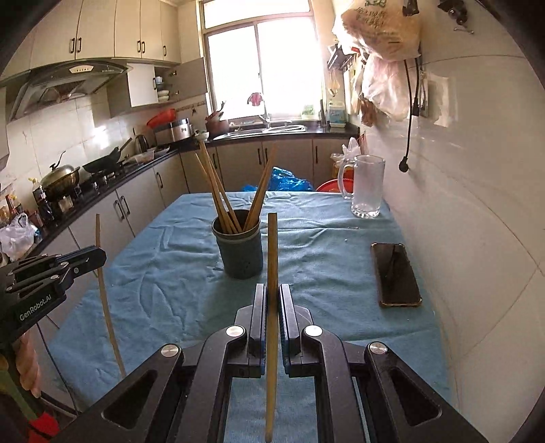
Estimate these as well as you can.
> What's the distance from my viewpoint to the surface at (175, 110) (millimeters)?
around 1827 mm
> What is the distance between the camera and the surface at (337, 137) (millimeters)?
around 1311 mm
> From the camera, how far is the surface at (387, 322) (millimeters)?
around 264 mm
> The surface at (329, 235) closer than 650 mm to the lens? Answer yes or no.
yes
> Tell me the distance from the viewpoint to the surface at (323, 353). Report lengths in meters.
around 0.066 m
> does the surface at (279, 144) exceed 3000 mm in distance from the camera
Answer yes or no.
no
